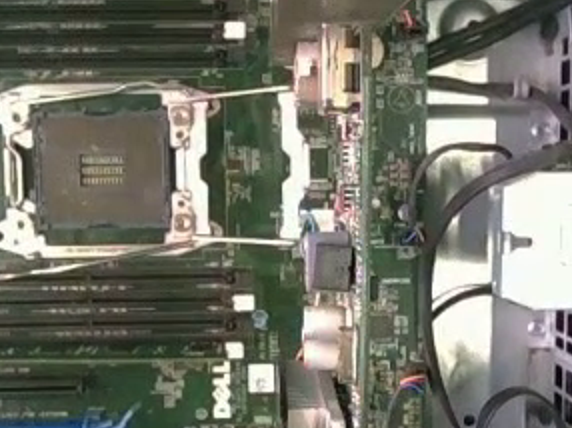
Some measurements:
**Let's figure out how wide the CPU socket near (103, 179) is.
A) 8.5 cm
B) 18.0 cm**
A

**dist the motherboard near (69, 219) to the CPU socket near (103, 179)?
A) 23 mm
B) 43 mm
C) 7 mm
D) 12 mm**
A

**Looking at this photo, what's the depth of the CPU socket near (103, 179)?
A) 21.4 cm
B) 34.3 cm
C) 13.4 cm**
B

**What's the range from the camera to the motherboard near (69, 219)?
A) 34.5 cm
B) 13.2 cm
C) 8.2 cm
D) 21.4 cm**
A

